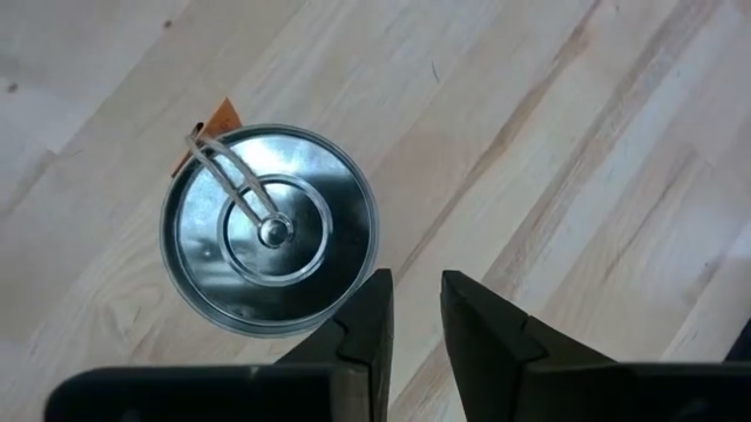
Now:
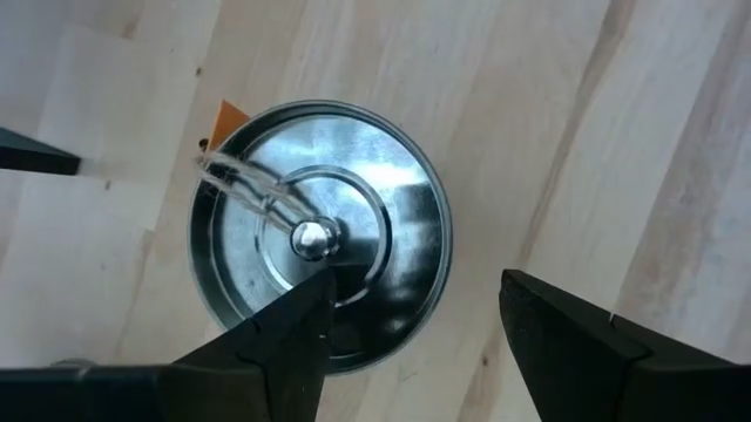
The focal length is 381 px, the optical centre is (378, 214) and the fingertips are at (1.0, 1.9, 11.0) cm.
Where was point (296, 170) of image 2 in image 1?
[271, 174]
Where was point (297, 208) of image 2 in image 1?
[268, 204]
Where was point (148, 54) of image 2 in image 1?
out of view
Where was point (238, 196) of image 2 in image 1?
[220, 179]
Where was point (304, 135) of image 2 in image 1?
[287, 150]
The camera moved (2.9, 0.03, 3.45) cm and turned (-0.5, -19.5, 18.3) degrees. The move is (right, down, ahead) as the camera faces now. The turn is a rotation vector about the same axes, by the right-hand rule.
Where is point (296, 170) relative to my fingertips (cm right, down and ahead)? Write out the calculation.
Match in image 1: (271, 174)
Lens distortion: small
With the camera's turn undone = (271, 174) rotated by (0.5, 19.5, -18.3) degrees = (394, 186)
Disparity in x = 394 − 296 = 98 px
Pixels from centre = 394 − 378 = 16 px
Depth = (focal length × move right − pixels from centre × move ahead) ÷ disparity = (381 × 2.9 − 16 × 3.45) ÷ 98 = (1104.9 − 55.2) ÷ 98 = 1049.7 ÷ 98 = 10.7 cm
Right of the camera = (x − centre x) × depth ÷ focal length = (296 − 378) × 10.7 ÷ 381 = -2.3 cm
Down from the camera = (y − centre y) × depth ÷ focal length = (170 − 214) × 10.7 ÷ 381 = -1.2 cm
Offset = (right, down, depth) − fingertips = (-2.3, -1.2, 10.7) − (1.0, 1.9, 11.0) = (-3.3, -3.1, -0.3) cm
If I closed now, would that point be between the fingertips? no
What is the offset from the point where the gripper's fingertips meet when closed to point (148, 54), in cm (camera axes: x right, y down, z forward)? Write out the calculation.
Match in image 1: out of view, so can't triangulate
Depth by eye ≈ 21.0 cm
Right of the camera ≈ -12.9 cm
Down from the camera ≈ -9.0 cm
Offset = (right, down, depth) − fingertips = (-12.9, -9.0, 21.0) − (1.0, 1.9, 11.0) = (-13.9, -10.9, 10.0) cm
If I closed now, would that point be between the fingertips? no
